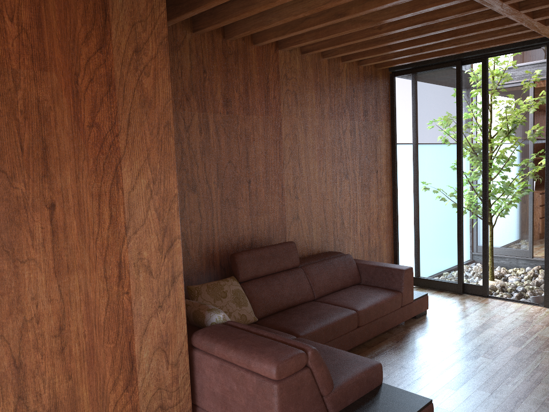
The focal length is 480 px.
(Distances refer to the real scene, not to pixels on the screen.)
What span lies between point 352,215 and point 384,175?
70cm

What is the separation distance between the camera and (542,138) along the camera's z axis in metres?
7.83

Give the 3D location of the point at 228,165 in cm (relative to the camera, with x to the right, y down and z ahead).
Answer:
(-40, -32, 353)

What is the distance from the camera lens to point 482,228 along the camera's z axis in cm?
456

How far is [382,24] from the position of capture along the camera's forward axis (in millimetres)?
3493

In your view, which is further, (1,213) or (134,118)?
(134,118)

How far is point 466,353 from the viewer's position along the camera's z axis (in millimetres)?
3327

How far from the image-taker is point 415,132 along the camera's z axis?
4.92 metres

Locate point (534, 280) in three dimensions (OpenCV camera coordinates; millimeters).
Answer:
(2856, 817, 5387)

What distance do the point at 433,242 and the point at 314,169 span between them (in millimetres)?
1600

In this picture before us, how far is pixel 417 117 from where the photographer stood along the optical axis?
4.89 metres

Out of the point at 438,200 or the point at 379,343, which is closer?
the point at 379,343

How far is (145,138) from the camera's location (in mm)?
2120

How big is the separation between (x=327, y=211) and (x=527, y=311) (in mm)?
1946

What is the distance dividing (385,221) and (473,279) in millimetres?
1041

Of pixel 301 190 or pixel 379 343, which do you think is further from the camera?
pixel 301 190

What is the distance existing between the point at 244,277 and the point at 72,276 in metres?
1.57

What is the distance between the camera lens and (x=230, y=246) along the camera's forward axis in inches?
141

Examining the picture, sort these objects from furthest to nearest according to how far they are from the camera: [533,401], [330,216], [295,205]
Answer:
[330,216]
[295,205]
[533,401]

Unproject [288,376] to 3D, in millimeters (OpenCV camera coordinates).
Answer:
(27, 716, 2031)

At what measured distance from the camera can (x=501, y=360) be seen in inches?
125

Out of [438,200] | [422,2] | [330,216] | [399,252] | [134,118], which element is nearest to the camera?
[134,118]

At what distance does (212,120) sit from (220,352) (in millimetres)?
1789
